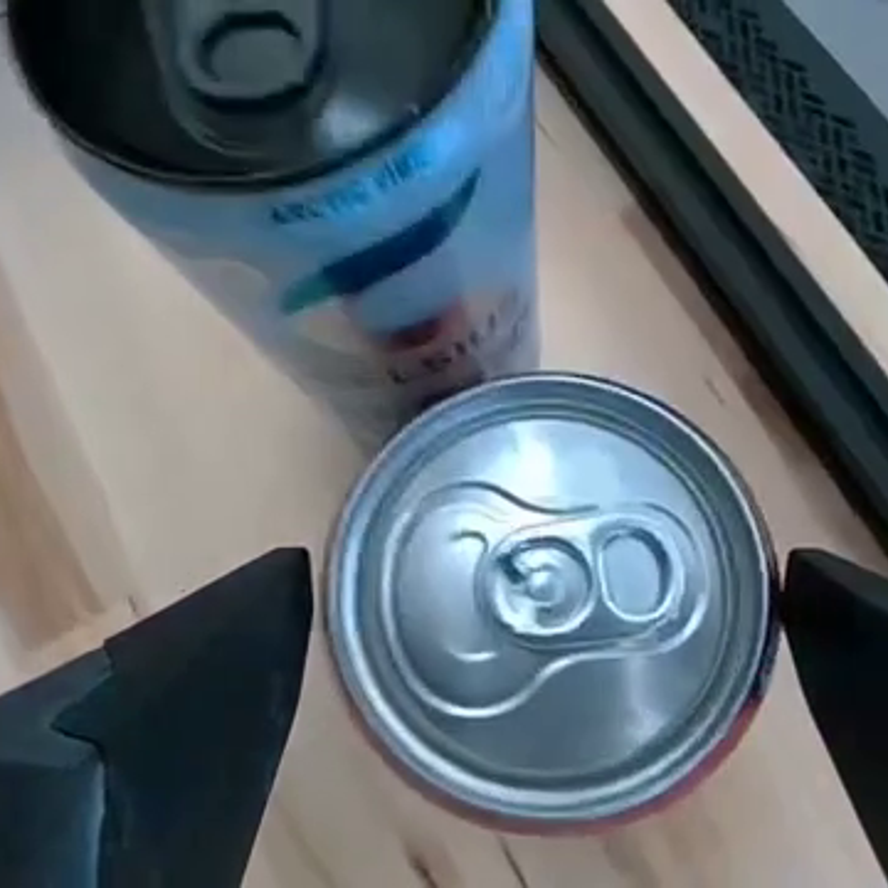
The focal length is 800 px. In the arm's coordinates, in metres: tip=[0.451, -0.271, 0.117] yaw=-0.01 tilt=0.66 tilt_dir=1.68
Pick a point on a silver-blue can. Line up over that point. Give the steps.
Silver-blue can: pixel (316, 183)
Going straight down, the gripper lands at: (550, 585)
Gap right in the picture ~ -0.022 m
Gap up in the picture ~ 0.034 m
Picture right, in the arm's axes = (cos(yaw), sin(yaw)) = (cos(-0.01), sin(-0.01)) = (1.000, -0.010)
Picture up, in the arm's axes = (-sin(yaw), cos(yaw)) = (0.010, 1.000)
Move = gap right * picture right + gap up * picture up = -0.022 * (1.000, -0.010) + 0.034 * (0.010, 1.000) = (-0.022, 0.034) m
New position = tip + move = (0.451, -0.271) + (-0.022, 0.034) = (0.429, -0.237) m
Length of the move = sqrt((-0.022)**2 + 0.034**2) = 0.040 m
Lined up before moving (within 0.02 m)? 0.040 >= 0.02, so no
